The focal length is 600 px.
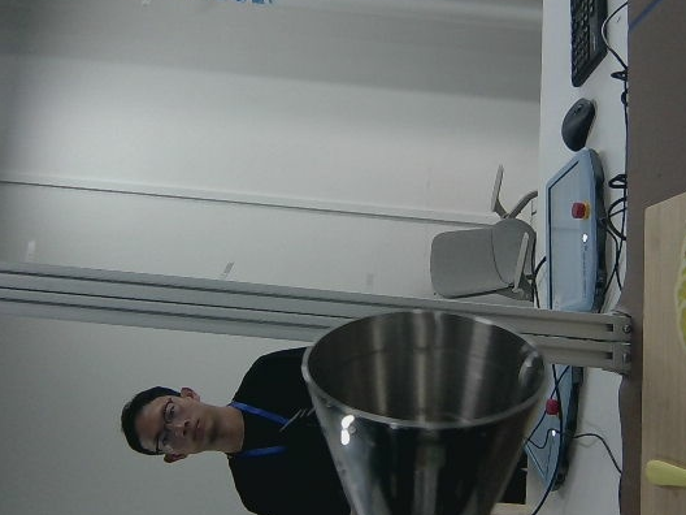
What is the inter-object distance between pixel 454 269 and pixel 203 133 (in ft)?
4.247

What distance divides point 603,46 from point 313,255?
5.690ft

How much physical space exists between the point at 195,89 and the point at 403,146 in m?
0.977

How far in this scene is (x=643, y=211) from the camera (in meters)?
0.689

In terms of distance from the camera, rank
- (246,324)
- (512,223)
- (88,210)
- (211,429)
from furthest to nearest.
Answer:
(88,210) → (512,223) → (211,429) → (246,324)

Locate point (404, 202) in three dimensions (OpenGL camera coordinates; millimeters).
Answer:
(278, 248, -2699)

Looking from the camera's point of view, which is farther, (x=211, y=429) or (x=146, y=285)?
(x=211, y=429)

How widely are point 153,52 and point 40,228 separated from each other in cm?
92.5

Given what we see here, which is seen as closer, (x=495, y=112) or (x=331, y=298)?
(x=331, y=298)

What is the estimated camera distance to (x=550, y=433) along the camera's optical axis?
3.758 ft

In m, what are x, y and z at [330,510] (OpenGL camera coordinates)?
(-0.025, -0.525, -1.271)

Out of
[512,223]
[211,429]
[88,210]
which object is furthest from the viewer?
[88,210]

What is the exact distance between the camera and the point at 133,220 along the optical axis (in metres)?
2.674

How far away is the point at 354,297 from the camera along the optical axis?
69.7cm

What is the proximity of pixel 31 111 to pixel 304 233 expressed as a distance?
133.3 centimetres

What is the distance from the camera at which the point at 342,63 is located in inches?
109.42

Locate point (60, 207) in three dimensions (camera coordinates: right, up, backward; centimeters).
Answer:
(-122.4, 21.8, -267.8)

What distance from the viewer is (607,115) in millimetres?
1057

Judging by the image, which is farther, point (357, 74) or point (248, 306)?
point (357, 74)

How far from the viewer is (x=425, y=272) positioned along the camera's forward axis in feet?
8.724

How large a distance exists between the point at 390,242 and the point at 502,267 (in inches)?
23.69

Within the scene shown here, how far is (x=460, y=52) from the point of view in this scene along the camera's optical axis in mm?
2787

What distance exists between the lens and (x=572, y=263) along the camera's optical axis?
1.107 m
